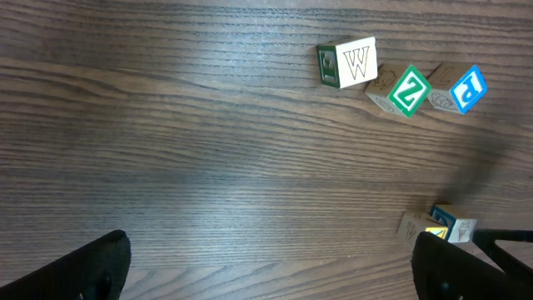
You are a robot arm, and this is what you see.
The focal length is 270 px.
From the camera's view, to which side is the gripper displaced from the pale block at x=450, y=217, left or right?
A: right B: left
Answer: B
Which side should I shove the pale block at x=450, y=217 from, left or right, so it slides out of the frame across the more distant side edge?
A: right B: left
Answer: A
Suppose a fan blew on the green-faced block at x=398, y=91 from the side that faces away from the centre of the picture. Which way would it get pushed, right or left?
A: right B: left
Answer: B
